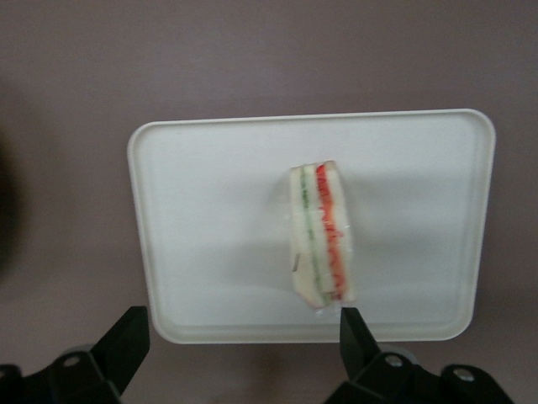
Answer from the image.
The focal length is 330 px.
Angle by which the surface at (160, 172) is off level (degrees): 1
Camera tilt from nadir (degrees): 14
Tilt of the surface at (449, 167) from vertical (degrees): 90
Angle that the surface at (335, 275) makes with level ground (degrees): 37
